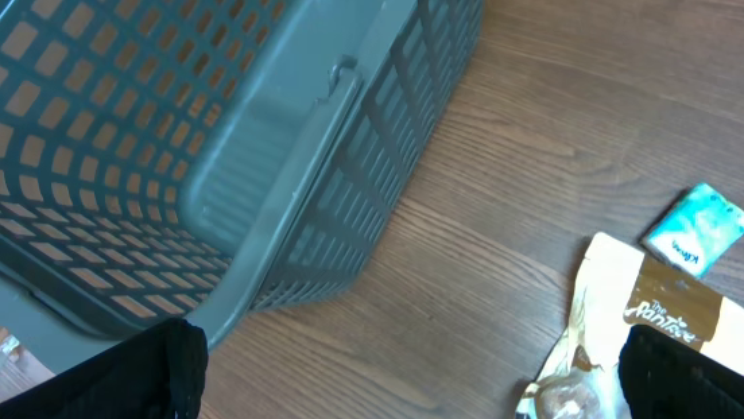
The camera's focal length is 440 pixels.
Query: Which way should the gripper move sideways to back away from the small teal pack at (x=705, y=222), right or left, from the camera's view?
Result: left
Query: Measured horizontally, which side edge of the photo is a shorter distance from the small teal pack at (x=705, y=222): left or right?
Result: right
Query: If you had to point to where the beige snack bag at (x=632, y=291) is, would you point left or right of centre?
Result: right
